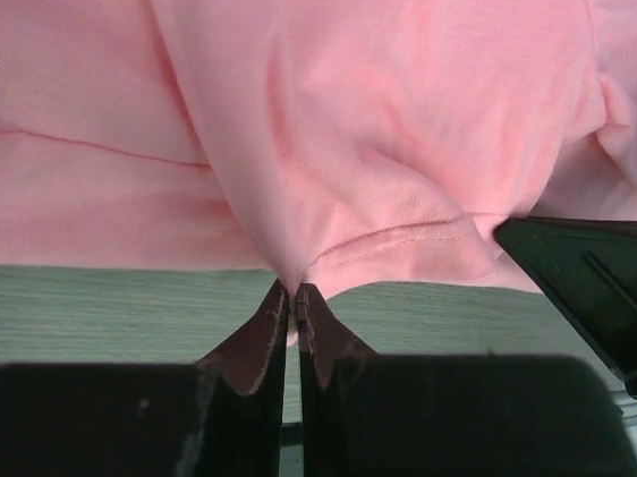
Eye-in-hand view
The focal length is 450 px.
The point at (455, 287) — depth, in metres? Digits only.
0.236
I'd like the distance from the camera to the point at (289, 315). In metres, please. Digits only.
0.136
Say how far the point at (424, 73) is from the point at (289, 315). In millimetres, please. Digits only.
91
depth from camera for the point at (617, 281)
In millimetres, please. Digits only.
185
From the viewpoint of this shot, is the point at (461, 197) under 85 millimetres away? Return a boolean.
false
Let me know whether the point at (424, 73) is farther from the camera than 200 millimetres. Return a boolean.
false
